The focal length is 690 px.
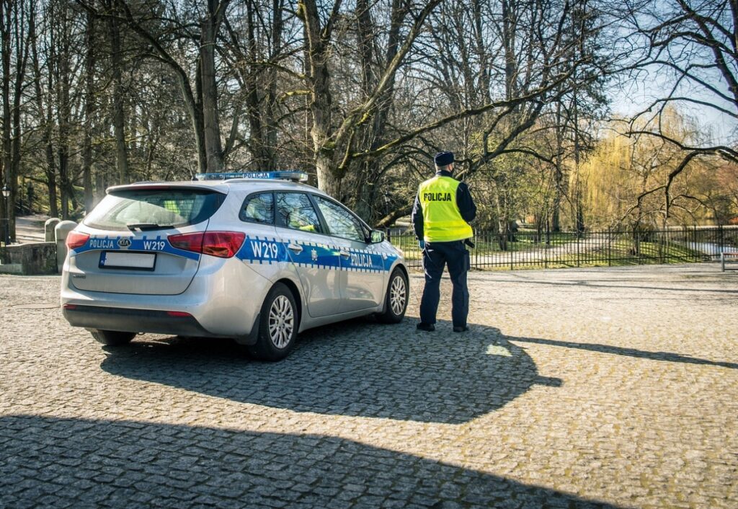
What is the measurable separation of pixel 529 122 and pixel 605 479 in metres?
17.4

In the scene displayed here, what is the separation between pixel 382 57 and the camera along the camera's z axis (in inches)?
730

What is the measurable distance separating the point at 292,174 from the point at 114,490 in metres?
4.60

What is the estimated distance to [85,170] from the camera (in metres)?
31.9

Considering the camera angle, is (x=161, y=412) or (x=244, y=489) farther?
(x=161, y=412)

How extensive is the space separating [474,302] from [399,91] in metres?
8.67

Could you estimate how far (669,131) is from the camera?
112 feet

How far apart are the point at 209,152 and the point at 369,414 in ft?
45.7

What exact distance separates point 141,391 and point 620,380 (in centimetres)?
390

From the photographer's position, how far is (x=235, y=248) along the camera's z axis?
5875mm

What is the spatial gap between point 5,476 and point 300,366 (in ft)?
9.81

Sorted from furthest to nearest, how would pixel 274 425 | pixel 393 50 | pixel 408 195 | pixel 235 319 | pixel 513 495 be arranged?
pixel 408 195, pixel 393 50, pixel 235 319, pixel 274 425, pixel 513 495

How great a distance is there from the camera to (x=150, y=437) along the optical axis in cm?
417

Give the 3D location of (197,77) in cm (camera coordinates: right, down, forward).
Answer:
(-498, -512, 2002)

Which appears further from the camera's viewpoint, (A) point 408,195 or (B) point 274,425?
(A) point 408,195

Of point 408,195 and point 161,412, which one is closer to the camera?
point 161,412

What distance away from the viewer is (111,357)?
645cm

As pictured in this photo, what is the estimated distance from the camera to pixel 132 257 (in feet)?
19.4

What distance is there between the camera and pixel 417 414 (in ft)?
15.7

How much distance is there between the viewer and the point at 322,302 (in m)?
7.13

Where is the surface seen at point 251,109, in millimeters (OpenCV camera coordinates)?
(-3350, -4154, 19781)

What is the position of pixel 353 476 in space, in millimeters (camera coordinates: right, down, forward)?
(-81, 1166, 3627)

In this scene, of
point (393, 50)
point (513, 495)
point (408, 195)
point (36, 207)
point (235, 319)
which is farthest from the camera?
point (36, 207)
